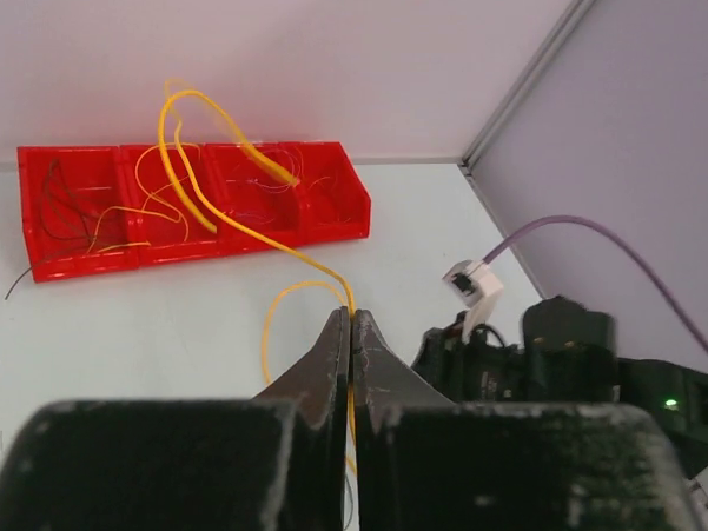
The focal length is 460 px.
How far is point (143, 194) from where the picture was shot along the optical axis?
698mm

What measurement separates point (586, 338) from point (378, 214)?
0.559 metres

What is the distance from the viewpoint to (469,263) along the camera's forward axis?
43.4 cm

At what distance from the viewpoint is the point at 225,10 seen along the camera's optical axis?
60.8 centimetres

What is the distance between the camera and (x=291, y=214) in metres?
0.729

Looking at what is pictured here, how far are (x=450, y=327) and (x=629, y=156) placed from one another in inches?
23.08

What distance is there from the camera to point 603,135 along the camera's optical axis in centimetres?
82.8

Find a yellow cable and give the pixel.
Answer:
[240, 227]

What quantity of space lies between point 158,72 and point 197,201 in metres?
0.189

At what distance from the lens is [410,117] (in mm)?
916

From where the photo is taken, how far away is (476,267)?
0.430 m

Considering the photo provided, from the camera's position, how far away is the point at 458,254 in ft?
2.890

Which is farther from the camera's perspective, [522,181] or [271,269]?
[522,181]

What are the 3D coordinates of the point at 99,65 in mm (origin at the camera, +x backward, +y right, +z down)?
(-609, -339, -267)

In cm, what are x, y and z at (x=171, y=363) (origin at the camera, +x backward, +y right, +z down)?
(-58.3, -23.2, 12.4)

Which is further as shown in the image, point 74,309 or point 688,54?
point 688,54

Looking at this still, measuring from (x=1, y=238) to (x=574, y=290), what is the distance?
3.156ft
